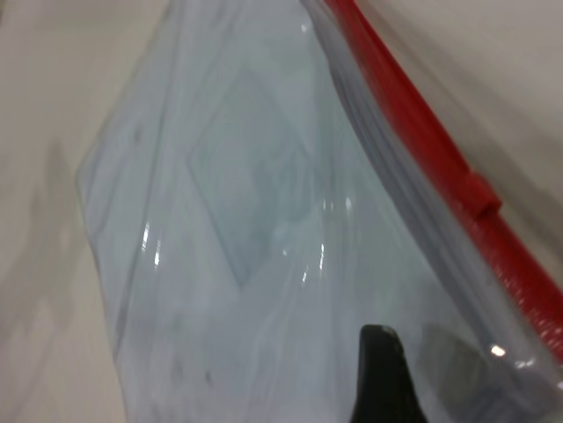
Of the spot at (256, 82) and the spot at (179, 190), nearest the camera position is the spot at (256, 82).
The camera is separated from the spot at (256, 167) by 241 millimetres.
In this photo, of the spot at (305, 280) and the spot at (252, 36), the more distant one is the spot at (252, 36).
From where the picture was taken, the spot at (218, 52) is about 277 millimetres away.
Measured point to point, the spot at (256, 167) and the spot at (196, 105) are 68 millimetres apart.
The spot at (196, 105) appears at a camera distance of 287 millimetres.
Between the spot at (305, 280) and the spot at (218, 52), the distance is 135 millimetres.
